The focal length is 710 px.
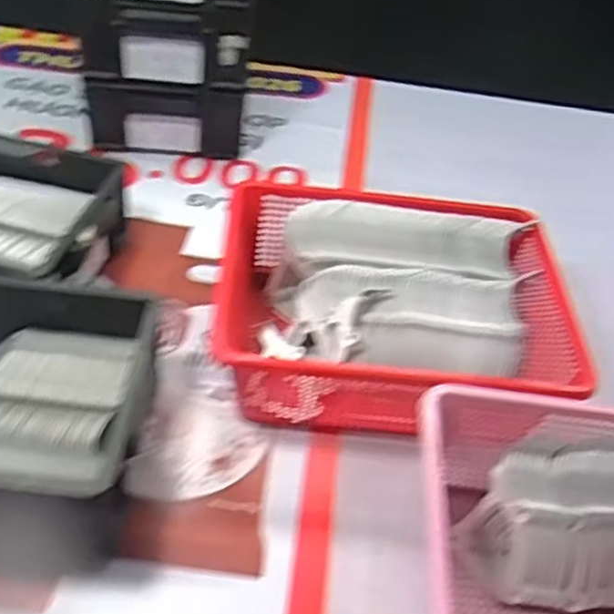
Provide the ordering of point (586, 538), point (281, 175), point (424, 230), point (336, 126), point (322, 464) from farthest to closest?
point (336, 126) > point (281, 175) > point (424, 230) > point (322, 464) > point (586, 538)

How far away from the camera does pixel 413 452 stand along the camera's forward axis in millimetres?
772

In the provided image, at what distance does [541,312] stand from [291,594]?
1.433 ft

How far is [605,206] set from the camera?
1.648 metres

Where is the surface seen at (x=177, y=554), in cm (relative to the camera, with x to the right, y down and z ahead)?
(-12.2, 23.3, 64.2)

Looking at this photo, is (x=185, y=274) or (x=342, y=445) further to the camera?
(x=185, y=274)

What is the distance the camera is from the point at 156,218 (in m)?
1.036

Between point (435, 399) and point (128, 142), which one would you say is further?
point (128, 142)

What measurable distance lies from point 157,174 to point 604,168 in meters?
0.993

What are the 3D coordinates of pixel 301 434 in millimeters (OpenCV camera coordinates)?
(-6, 138, 759)

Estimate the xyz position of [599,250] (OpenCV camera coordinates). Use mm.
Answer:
(693, -132, 1725)

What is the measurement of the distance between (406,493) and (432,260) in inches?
11.77

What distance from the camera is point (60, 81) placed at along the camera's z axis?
125.7 cm

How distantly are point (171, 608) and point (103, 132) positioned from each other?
0.766 m

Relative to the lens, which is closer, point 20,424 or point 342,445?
point 20,424

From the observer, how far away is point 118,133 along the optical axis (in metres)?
1.118

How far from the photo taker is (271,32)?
141.1cm

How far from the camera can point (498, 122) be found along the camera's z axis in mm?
1495

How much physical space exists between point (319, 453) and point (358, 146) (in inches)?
33.16

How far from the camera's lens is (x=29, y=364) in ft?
2.323

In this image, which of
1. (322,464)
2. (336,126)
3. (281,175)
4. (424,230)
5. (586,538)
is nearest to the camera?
(586,538)

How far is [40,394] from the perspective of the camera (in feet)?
2.280

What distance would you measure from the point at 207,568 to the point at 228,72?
2.421 ft
